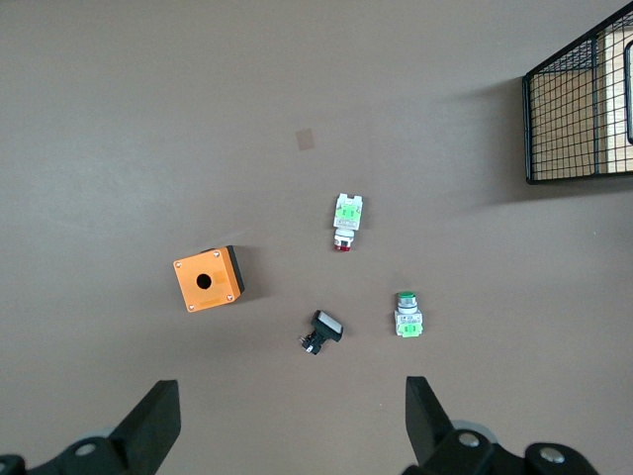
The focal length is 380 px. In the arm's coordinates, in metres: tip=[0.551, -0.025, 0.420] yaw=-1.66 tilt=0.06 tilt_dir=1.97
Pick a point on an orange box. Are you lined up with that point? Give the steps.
Orange box: at (210, 277)
Where the gripper would land: (328, 249)
Offset right in the picture ≈ -0.166 m
Offset up in the picture ≈ -0.030 m
Picture right, in the arm's axes = (cos(yaw), sin(yaw)) = (cos(-1.66), sin(-1.66)) = (-0.089, -0.996)
Picture up, in the arm's axes = (-sin(yaw), cos(yaw)) = (0.996, -0.089)
Move = offset right × picture right + offset up × picture up = -0.166 × (-0.089, -0.996) + (-0.030) × (0.996, -0.089) = (-0.015, 0.168) m
New position = tip + move = (0.551, -0.025) + (-0.015, 0.168) = (0.536, 0.143) m
Length of the move = √((-0.015)² + 0.168²) = 0.169 m
Lined up (within 0.02 m)? 0.169 ≥ 0.02, so no
